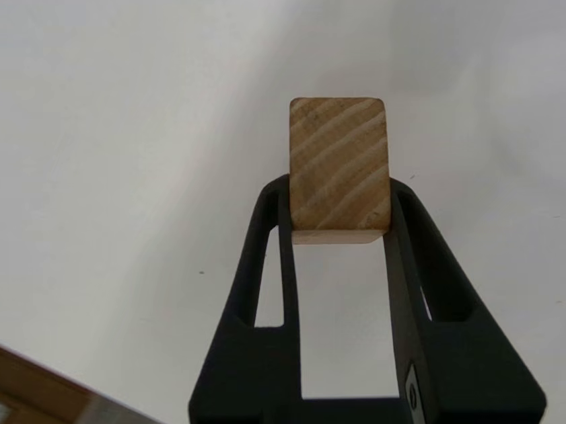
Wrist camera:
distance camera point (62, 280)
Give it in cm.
25.7 cm
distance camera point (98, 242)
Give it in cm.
23.8 cm
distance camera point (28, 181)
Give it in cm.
22.5 cm
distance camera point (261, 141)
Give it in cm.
19.4 cm
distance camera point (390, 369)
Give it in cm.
25.2 cm
